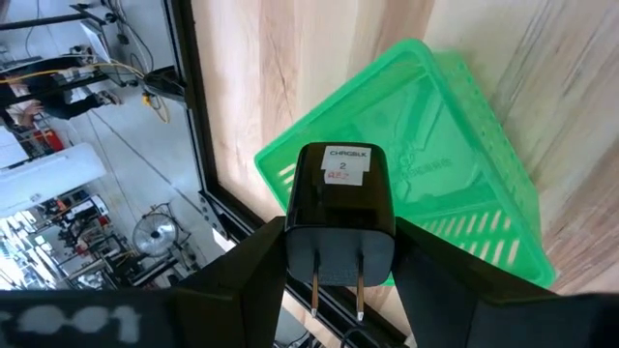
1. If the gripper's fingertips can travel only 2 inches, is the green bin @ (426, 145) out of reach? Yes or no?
yes
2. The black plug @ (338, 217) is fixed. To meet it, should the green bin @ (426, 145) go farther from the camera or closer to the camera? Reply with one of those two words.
closer
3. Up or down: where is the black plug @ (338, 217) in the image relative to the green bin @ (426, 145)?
down
